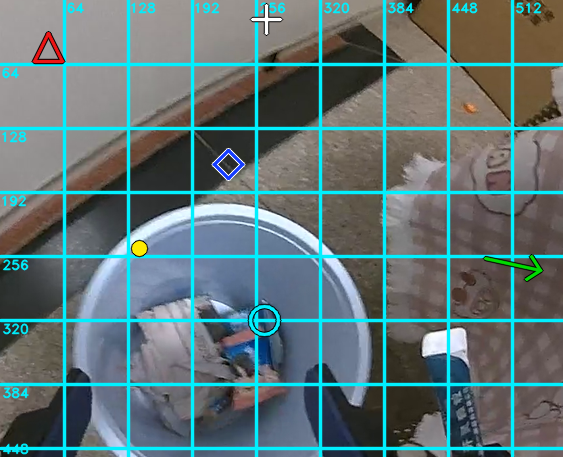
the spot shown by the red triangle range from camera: 31.5 centimeters.
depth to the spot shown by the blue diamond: 66.6 centimeters.
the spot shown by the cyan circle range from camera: 49.0 centimeters.
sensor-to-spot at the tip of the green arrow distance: 25.2 centimeters.
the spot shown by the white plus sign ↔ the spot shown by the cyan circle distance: 46.1 centimeters.
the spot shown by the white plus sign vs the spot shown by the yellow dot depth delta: 27.3 centimeters.
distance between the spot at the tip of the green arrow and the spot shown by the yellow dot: 31.6 centimeters.
